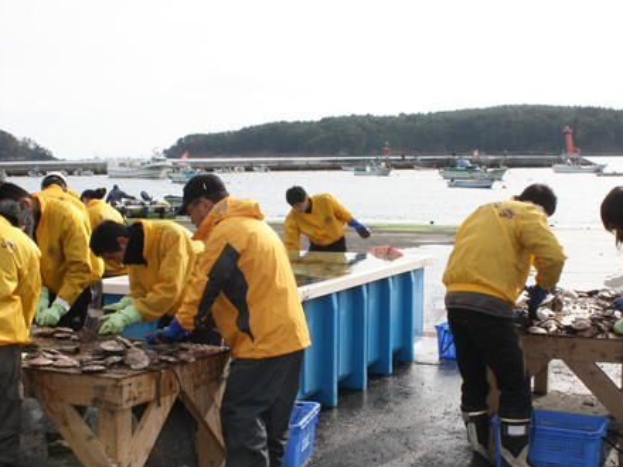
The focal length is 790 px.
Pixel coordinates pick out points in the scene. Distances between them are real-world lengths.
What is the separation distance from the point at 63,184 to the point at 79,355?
3.94m

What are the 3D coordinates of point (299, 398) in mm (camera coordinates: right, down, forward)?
(-106, 1417, 6751)

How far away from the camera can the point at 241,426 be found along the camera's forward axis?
15.2 ft

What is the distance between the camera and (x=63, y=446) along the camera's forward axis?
5.81m

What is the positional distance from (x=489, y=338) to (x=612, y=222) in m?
1.15

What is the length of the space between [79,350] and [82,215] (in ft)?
6.49

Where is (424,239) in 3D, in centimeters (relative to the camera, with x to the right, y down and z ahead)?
(292, 17, 2064)

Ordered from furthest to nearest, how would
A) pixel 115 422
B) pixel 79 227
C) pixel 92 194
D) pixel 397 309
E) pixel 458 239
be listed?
pixel 92 194, pixel 397 309, pixel 79 227, pixel 458 239, pixel 115 422

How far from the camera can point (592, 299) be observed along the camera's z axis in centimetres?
691

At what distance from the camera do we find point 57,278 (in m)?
6.37

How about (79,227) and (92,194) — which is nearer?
(79,227)

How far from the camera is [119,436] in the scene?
4.09 m

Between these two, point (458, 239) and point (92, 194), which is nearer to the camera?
point (458, 239)

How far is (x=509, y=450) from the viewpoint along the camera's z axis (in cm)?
517

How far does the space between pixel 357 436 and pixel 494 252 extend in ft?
6.75

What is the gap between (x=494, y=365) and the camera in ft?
16.7

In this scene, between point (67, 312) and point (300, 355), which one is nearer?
point (300, 355)

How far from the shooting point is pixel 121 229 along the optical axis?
5123 mm

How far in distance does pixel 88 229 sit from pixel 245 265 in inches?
103

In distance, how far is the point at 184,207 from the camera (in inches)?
195

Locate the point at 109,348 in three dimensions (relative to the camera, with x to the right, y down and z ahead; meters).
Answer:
(-1.18, 0.68, 4.55)

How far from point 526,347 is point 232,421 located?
2.17m

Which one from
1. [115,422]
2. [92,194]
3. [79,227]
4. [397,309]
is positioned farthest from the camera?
[92,194]
